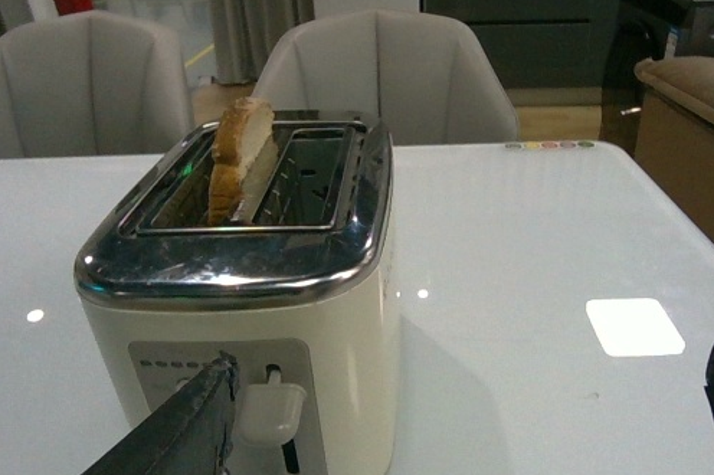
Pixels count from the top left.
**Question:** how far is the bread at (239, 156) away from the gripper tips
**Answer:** 26.2 cm.

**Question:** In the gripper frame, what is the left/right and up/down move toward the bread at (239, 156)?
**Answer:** 10.3 cm to the left, 5.8 cm down.

